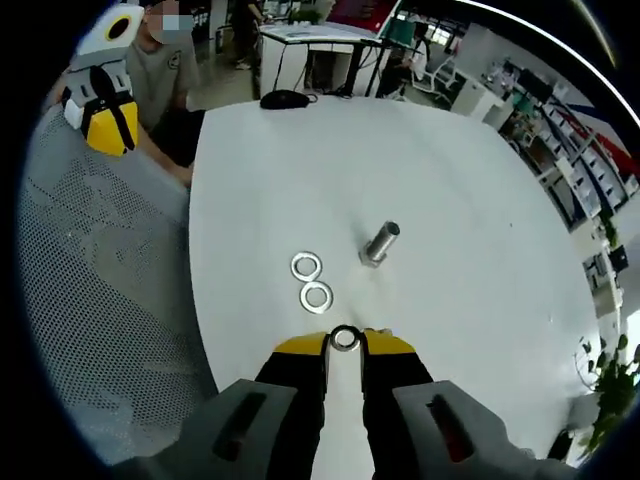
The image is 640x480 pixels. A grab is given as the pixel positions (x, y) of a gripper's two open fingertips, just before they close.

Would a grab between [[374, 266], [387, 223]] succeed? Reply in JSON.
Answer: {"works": true}

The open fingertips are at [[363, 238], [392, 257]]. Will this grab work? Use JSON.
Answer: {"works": true}

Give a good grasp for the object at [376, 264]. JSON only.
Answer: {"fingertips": [[368, 231], [394, 255]]}

